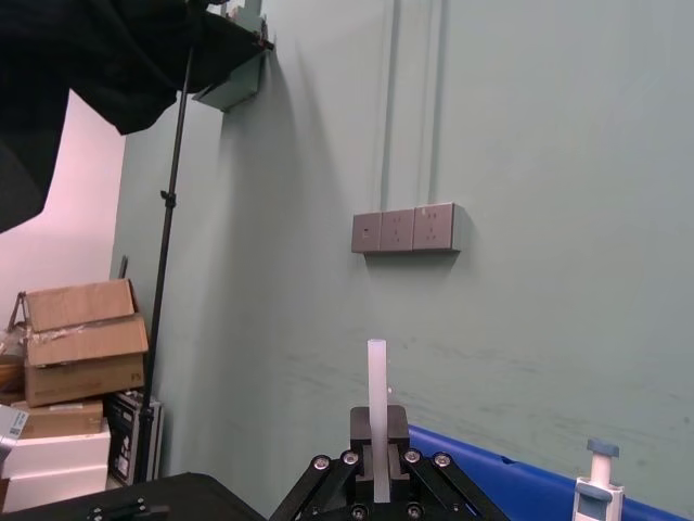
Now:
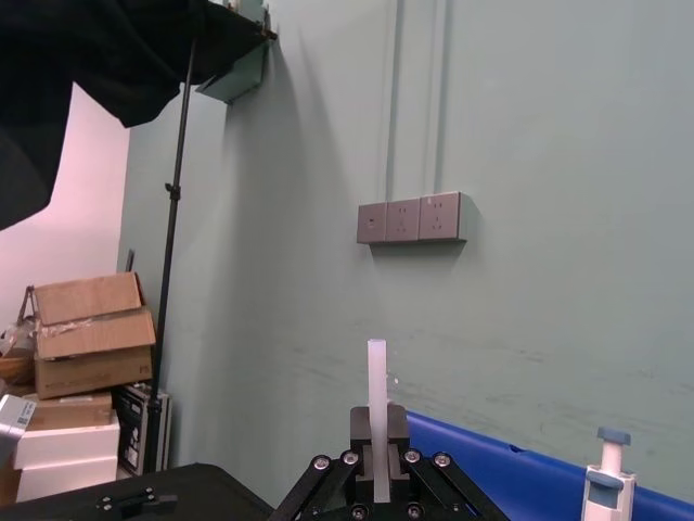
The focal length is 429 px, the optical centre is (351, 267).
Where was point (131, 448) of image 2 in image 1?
[122, 457]
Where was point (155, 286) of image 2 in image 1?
[149, 292]
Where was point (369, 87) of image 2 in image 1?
[364, 98]
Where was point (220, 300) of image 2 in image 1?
[214, 307]
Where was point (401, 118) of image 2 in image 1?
[396, 129]
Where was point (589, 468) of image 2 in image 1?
[578, 480]
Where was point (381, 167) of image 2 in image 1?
[376, 177]
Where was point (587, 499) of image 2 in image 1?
[576, 511]
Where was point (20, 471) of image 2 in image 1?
[7, 481]
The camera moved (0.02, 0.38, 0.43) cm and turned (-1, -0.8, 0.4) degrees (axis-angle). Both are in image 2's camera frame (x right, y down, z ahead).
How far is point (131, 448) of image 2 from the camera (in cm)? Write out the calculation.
Same point in image 1: (122, 457)
Lens distortion: small
Without the rotation = (122, 457) rotated by (1, 0.8, -0.4) degrees = (133, 448)
Shift in x = 133 - 131 = 2 px, too small to triangulate
Depth ≈ 162.5 cm
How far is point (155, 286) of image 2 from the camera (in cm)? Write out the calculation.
Same point in image 1: (149, 292)
Lens distortion: small
Without the rotation = (149, 292) rotated by (1, 0.8, -0.4) degrees = (157, 286)
Shift in x = 157 - 155 = 2 px, too small to triangulate
Depth ≈ 196.3 cm
